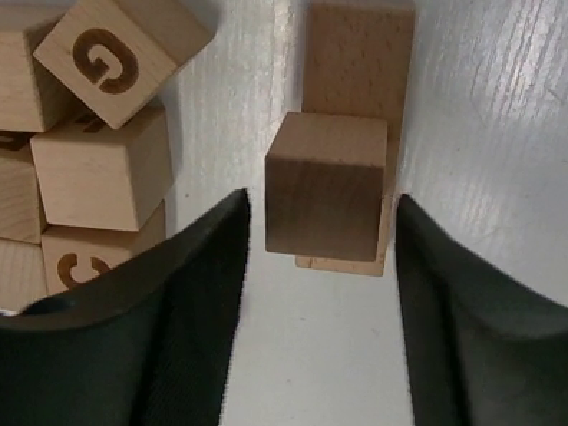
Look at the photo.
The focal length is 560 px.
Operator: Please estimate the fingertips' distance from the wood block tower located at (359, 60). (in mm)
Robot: 41 millimeters
